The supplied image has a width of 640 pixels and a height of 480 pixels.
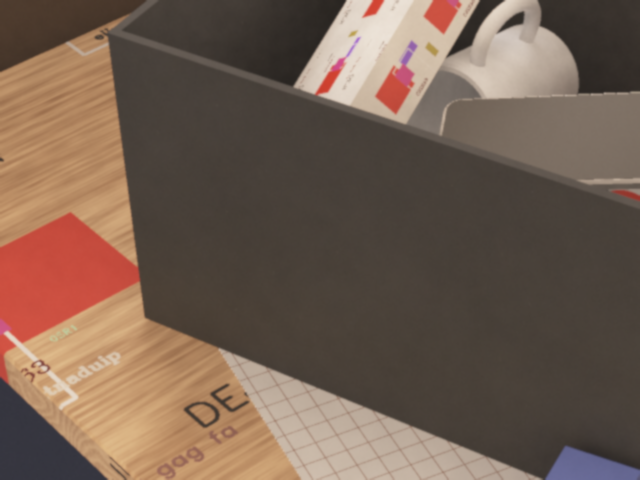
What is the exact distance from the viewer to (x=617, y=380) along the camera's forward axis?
3.567 feet

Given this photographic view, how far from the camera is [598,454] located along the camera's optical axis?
3.705 feet

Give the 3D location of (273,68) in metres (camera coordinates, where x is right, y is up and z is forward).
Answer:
(-0.031, 0.114, 1.326)

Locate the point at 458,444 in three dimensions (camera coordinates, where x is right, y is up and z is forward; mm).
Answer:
(83, -122, 1193)

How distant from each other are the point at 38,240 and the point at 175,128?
0.756 ft

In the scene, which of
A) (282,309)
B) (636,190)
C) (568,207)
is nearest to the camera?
(568,207)

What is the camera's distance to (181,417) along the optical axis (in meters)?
1.22

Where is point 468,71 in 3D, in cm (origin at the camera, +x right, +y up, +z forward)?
(8.8, 10.0, 118.8)

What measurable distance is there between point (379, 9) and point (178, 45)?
12.4cm

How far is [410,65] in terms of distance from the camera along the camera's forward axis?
1.17 meters

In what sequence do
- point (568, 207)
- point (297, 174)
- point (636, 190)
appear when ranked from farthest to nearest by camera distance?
point (636, 190) → point (297, 174) → point (568, 207)

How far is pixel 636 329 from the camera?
105.8 centimetres

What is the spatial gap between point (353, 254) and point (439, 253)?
0.06 metres

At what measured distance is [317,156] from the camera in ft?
3.67

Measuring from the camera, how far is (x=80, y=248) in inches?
53.41

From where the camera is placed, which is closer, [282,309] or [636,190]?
[282,309]

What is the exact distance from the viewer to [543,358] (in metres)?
1.11

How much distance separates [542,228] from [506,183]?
0.03 meters

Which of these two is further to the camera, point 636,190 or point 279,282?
point 636,190

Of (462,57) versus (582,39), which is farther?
(582,39)

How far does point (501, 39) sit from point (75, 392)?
344 millimetres

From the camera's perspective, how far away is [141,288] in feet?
4.20

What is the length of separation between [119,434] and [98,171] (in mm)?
270
